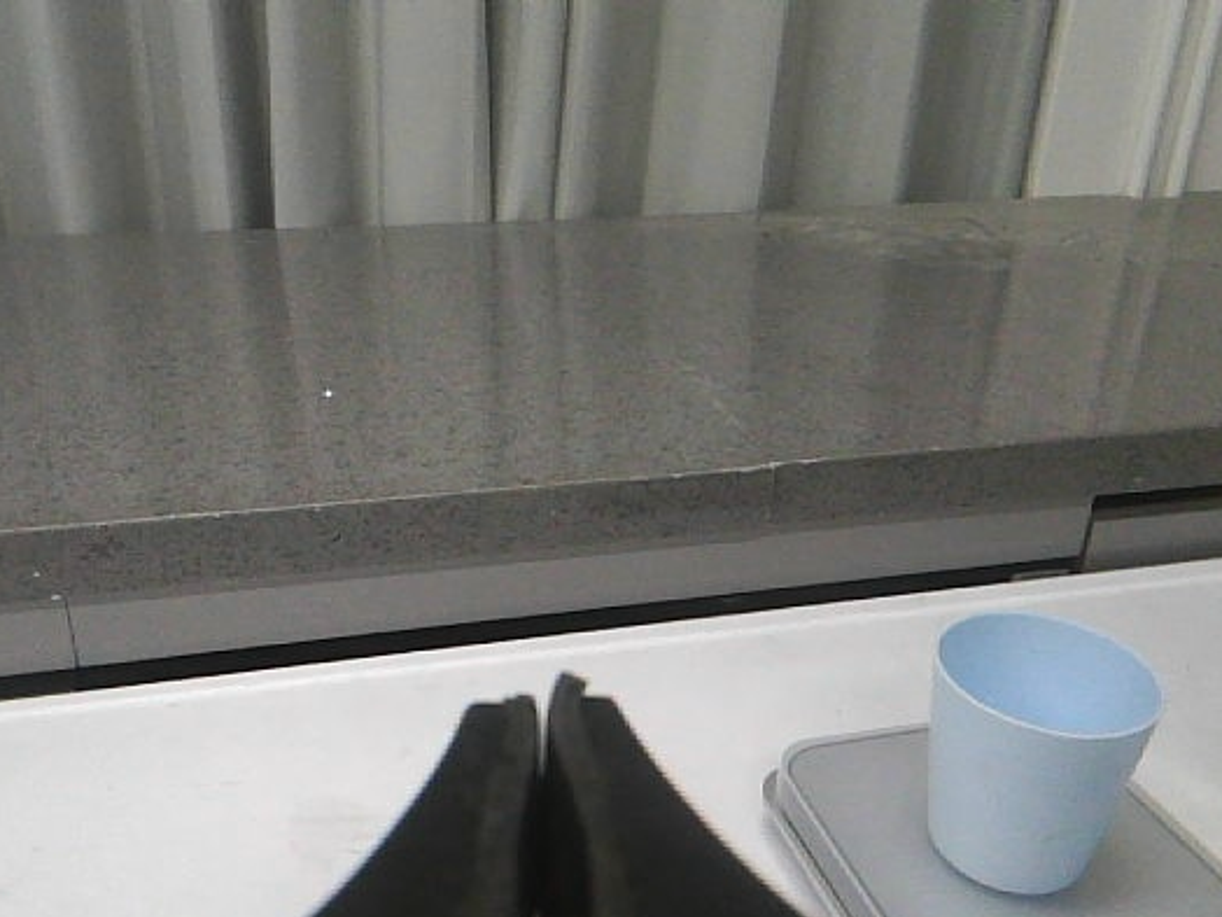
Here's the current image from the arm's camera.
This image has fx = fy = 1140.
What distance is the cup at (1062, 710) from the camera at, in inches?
It's 16.7 inches away.
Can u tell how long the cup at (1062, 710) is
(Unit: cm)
It's 9.8 centimeters long.
